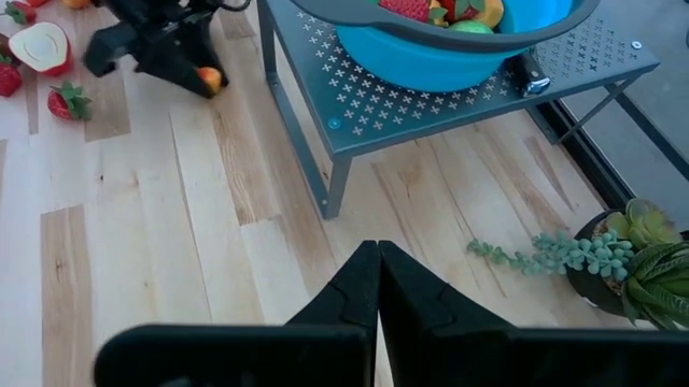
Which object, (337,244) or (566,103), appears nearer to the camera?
(337,244)

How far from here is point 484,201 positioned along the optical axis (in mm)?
393

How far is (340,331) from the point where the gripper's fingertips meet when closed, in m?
0.075

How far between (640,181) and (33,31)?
1.948 metres

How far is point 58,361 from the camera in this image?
0.284 metres

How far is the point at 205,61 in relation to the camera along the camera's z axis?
1.326ft

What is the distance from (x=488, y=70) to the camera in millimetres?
249

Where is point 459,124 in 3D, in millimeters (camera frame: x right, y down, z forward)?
(90, -56, 275)

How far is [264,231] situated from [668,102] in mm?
2228

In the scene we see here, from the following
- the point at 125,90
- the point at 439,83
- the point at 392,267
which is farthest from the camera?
the point at 125,90

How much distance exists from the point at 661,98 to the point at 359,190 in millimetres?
2127

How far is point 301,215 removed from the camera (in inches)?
14.34

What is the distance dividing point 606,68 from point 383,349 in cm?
32.0

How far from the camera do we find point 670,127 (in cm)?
164.3

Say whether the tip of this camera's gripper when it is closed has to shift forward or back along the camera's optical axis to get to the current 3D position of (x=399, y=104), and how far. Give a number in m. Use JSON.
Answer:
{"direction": "forward", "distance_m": 0.156}

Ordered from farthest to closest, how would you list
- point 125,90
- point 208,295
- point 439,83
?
point 125,90
point 208,295
point 439,83

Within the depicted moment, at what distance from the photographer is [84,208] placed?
34.4 cm

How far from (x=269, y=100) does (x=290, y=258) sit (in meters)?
0.200

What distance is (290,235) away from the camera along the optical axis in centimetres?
35.3

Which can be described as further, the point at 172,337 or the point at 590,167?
the point at 590,167

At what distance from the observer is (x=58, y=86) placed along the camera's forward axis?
403mm

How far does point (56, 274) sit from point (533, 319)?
0.449 m

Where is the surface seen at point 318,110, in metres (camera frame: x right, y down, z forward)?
(-0.020, -0.062, 0.257)

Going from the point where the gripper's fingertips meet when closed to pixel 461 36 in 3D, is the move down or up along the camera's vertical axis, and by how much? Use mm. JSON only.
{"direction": "up", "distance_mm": 104}

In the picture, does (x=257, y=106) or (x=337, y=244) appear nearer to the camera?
(x=337, y=244)

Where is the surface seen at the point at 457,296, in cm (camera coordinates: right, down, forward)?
(2.2, 2.0, 6.9)

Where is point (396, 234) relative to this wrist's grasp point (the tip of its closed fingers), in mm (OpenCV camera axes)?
(43, 23, 256)
